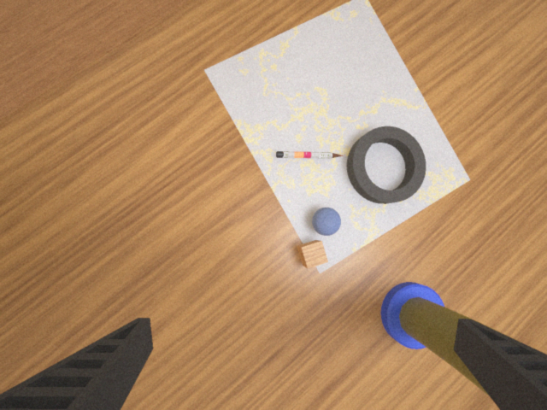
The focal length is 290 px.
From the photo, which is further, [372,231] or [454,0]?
[454,0]

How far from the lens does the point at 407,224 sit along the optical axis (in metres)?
0.436

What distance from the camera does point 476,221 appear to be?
45.1 centimetres

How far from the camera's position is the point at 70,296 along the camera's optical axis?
1.218 feet

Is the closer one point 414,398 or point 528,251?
point 414,398

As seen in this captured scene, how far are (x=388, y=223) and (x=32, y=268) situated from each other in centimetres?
48.6

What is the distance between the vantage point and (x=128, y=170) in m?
0.391

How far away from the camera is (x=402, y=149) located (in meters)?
0.432

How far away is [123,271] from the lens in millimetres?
381

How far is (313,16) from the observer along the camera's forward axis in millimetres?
441

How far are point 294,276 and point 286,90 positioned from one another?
0.887 ft

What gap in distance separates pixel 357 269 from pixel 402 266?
0.069 meters

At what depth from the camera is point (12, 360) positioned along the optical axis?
0.358 m

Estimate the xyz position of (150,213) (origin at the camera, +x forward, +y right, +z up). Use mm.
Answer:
(391, -166, -12)

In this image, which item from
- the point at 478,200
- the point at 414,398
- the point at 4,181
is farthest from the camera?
the point at 478,200

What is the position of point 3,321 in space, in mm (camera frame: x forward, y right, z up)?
(360, -336, -145)

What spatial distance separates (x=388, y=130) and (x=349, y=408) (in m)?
0.399
